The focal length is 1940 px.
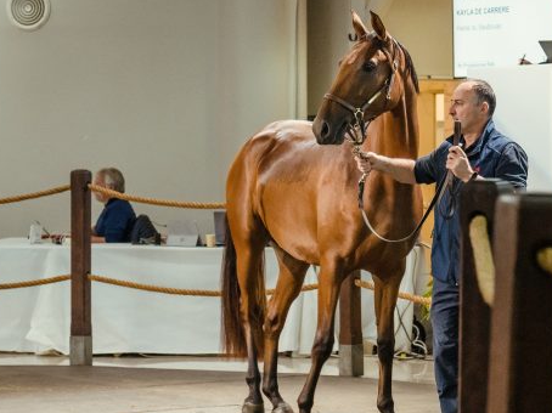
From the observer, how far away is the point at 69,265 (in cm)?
1291

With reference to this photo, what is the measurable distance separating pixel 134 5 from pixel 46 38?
904 millimetres

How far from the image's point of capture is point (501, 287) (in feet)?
8.96

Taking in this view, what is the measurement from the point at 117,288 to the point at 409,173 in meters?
5.53

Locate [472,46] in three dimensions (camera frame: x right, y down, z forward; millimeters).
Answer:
(1666, -1356, 16491)

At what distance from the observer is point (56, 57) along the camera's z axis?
18821 millimetres

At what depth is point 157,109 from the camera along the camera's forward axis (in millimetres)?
18858

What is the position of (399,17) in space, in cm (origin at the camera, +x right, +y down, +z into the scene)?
(129, -198, 2035)

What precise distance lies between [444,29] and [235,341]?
11313 millimetres

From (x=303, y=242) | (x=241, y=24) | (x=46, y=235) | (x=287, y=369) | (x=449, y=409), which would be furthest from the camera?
(x=241, y=24)

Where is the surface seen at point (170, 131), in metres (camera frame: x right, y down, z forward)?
(-1.02, -0.72, 18.85)

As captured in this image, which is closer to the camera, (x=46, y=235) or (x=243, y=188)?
(x=243, y=188)

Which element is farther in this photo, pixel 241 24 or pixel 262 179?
pixel 241 24

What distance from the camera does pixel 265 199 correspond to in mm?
9239

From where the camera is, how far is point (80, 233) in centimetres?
1208

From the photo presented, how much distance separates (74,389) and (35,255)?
9.35 feet

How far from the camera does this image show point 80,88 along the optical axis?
18.9 meters

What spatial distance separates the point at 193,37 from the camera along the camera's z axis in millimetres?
18879

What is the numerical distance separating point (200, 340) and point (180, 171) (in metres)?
6.07

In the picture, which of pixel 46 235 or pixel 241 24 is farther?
pixel 241 24

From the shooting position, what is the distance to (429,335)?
1322cm

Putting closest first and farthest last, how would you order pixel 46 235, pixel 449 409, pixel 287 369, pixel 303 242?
pixel 449 409, pixel 303 242, pixel 287 369, pixel 46 235

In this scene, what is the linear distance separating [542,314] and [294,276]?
6761 mm
